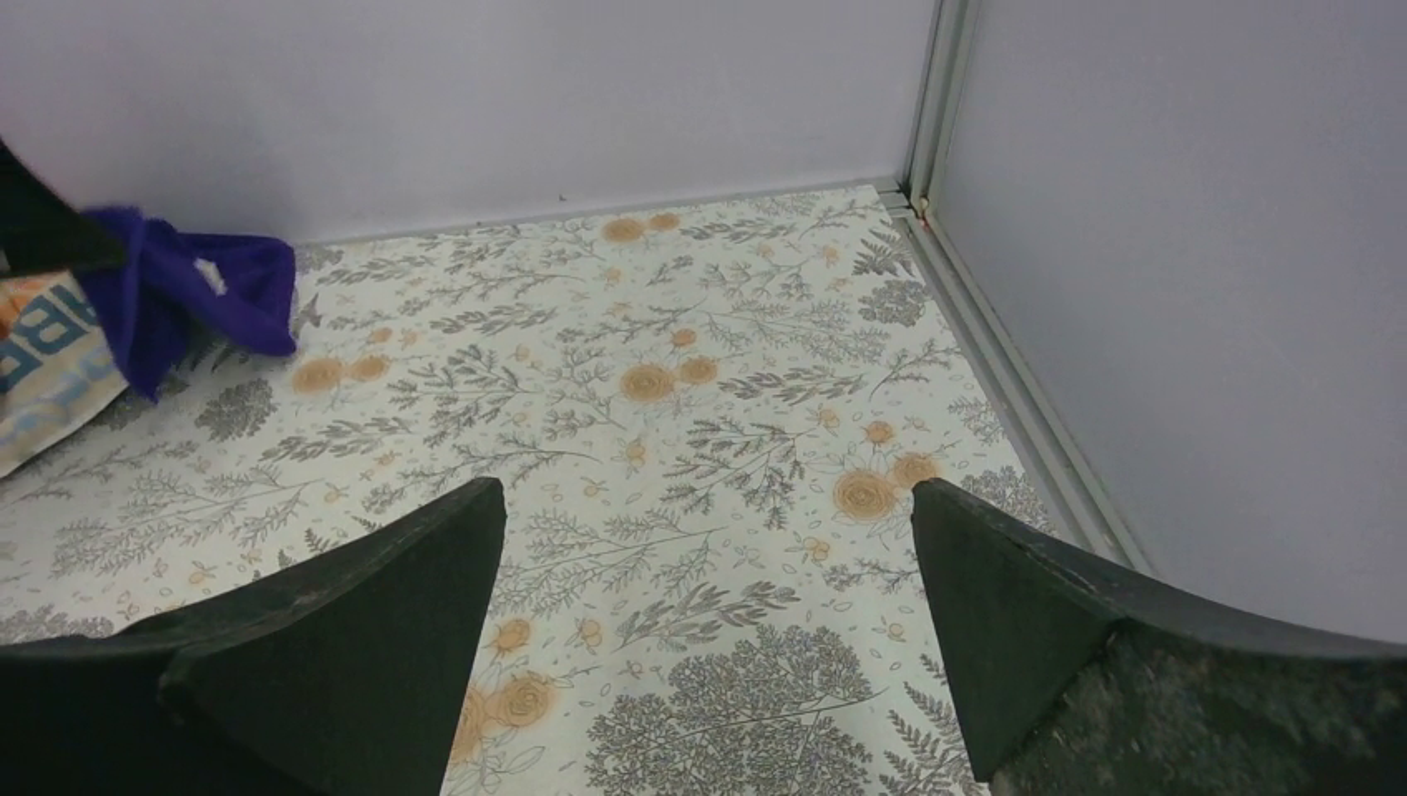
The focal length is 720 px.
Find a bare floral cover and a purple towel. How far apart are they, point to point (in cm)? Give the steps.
Bare floral cover: at (686, 365), depth ≈ 55.4 cm
Purple towel: at (208, 277), depth ≈ 54.7 cm
Difference in the image plane ≈ 37.3 cm
Depth difference = 55.4 - 54.7 = 0.7 cm
Straight-line distance = sqrt(difference in the image plane^2 + depth difference^2) = sqrt(37.3^2 + 0.7^2) = 37.3 cm
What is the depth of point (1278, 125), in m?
0.34
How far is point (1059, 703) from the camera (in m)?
0.09
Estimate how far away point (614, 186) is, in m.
0.70
